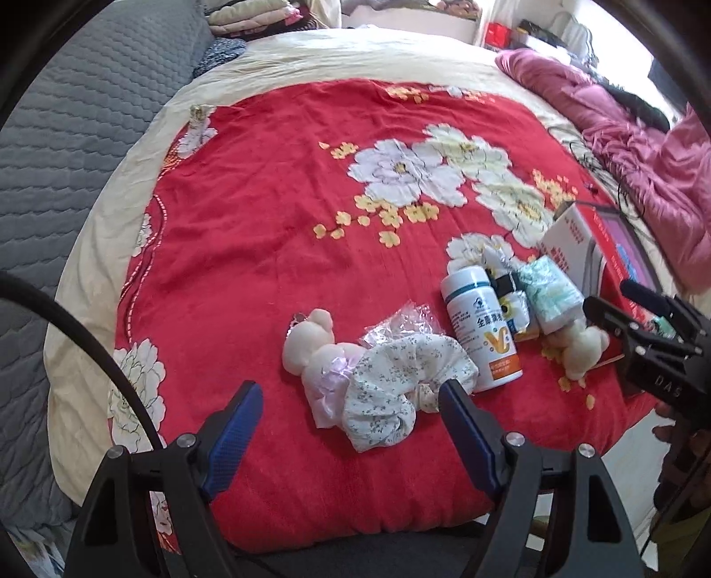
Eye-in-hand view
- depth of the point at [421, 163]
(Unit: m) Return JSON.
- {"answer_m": 0.351}
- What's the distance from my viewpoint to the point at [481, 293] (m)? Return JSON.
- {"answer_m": 0.220}
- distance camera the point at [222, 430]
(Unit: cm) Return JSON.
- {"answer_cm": 8.1}
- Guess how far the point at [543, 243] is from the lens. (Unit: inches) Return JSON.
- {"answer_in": 11.0}
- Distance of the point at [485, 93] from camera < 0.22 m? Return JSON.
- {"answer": false}
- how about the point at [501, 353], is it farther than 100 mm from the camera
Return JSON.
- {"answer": true}
